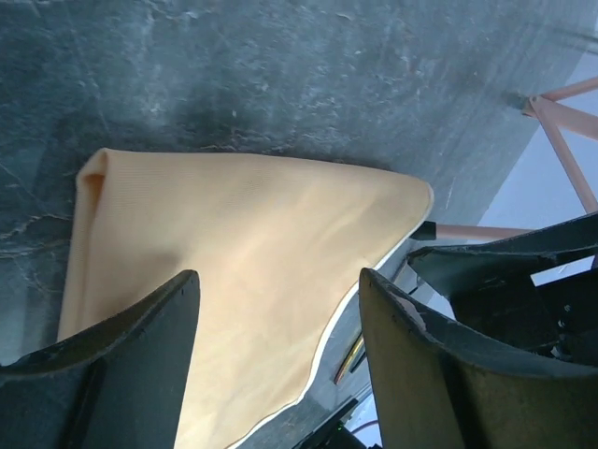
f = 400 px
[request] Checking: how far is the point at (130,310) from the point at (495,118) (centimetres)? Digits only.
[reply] 45.6
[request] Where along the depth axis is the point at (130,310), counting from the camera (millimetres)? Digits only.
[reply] 100
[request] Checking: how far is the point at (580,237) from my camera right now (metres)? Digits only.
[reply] 0.228
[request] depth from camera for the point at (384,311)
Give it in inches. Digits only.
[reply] 4.3
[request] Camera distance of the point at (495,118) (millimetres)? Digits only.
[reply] 450
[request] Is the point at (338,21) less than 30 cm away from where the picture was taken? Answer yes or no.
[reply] Yes
